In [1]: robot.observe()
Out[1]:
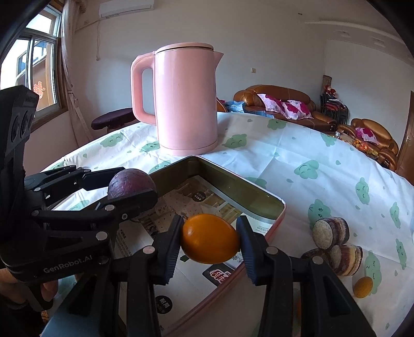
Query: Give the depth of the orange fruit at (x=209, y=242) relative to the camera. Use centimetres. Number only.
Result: 9.0
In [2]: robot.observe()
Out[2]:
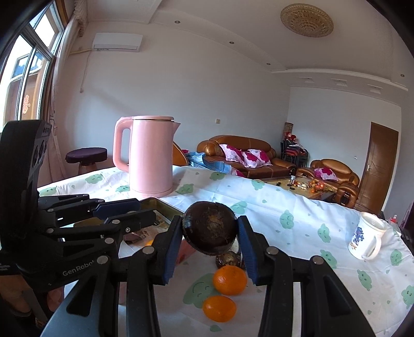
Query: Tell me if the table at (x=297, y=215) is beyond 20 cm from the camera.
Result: Yes
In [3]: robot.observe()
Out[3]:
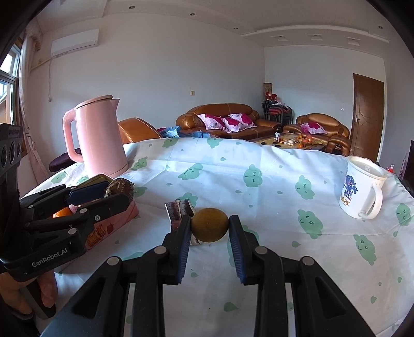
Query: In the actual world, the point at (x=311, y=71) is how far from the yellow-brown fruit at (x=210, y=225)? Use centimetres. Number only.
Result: 453.1
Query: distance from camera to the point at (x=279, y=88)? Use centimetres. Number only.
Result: 357.9
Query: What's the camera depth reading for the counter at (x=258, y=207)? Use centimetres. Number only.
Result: 26.1
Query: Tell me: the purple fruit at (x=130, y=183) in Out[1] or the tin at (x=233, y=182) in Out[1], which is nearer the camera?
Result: purple fruit
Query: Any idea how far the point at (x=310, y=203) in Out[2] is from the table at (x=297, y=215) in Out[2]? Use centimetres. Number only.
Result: 6.1
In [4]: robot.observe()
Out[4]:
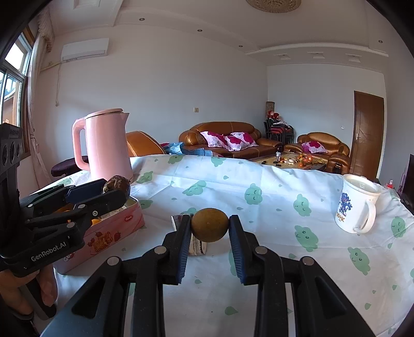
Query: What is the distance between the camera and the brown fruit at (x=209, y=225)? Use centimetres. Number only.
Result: 10.7
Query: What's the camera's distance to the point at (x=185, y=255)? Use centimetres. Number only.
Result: 8.5
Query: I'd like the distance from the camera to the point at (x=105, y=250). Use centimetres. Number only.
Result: 19.7
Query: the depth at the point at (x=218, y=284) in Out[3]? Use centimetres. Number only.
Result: 14.4
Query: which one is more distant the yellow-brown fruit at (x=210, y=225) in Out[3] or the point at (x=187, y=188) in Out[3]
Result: point at (x=187, y=188) in Out[3]
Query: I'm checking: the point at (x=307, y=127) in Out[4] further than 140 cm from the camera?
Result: Yes
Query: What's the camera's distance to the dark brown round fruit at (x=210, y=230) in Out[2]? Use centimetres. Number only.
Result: 10.4
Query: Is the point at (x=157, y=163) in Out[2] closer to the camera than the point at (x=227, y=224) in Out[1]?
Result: No
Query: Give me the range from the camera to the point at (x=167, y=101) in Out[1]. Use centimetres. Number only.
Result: 27.2
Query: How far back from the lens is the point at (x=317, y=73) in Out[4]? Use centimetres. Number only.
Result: 269.4
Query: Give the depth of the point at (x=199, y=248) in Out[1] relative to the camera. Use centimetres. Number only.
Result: 9.0
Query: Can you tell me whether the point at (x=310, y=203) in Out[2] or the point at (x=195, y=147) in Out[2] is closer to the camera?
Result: point at (x=310, y=203) in Out[2]
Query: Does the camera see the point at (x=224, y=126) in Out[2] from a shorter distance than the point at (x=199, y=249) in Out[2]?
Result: No
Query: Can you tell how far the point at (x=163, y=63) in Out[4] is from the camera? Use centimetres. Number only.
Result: 217.2
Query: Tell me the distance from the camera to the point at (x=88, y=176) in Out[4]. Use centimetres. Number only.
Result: 45.8
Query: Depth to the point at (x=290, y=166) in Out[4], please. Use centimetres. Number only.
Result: 162.5
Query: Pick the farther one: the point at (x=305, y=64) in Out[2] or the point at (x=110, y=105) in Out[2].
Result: point at (x=305, y=64) in Out[2]
